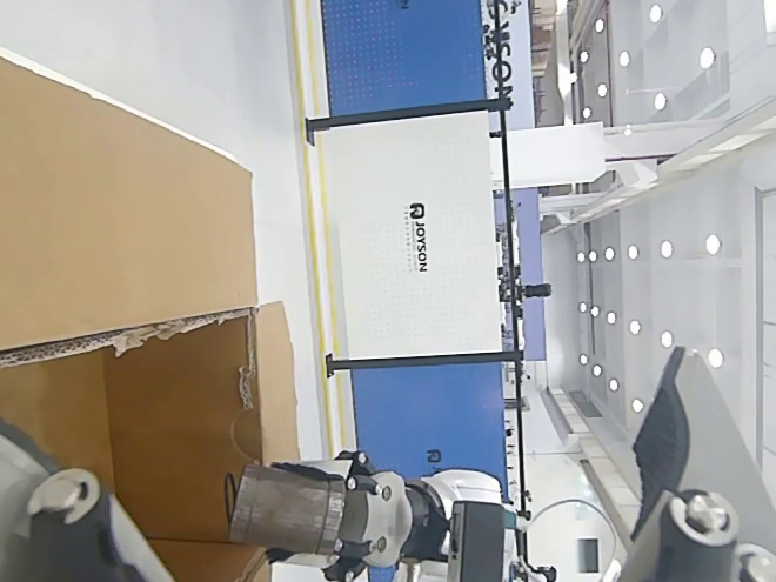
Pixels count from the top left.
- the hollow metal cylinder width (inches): 2.0
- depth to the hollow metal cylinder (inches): 14.6
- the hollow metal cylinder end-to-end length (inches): 2.8
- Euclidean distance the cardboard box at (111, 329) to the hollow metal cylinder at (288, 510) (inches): 6.5
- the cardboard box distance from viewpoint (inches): 11.1
